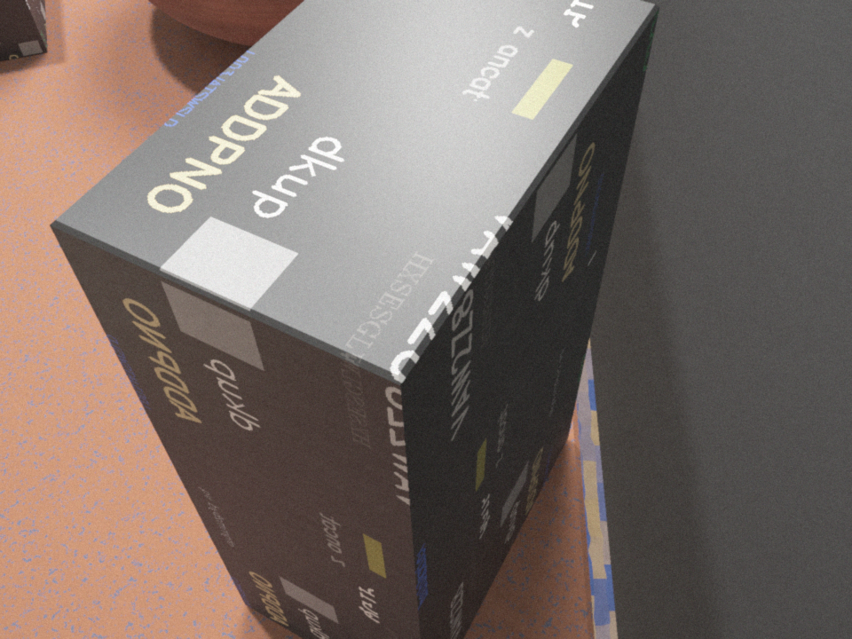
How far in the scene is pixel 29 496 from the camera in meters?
0.278

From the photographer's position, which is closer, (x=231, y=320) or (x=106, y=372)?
(x=231, y=320)

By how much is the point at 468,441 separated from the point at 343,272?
0.162 ft

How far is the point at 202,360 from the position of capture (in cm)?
13.7

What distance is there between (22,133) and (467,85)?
313 mm

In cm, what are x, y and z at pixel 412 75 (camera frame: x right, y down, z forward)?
(-0.2, -4.2, 14.9)

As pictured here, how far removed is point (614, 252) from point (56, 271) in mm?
855

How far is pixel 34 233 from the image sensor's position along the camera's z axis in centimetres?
35.2

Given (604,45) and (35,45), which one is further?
(35,45)

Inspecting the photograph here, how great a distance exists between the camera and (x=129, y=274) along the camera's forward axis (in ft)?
0.419

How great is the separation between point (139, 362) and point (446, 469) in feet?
0.188

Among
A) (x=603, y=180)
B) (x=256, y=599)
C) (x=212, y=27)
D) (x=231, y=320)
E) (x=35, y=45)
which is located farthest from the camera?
(x=35, y=45)

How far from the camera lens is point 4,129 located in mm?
394

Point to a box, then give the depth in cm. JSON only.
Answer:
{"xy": [372, 292], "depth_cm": 11.9}

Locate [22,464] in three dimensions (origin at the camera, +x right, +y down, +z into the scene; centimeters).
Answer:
(-13.4, 4.8, 28.6)

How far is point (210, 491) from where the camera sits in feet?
0.615

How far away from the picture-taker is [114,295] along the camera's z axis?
0.447ft

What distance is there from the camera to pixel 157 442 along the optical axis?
0.290m
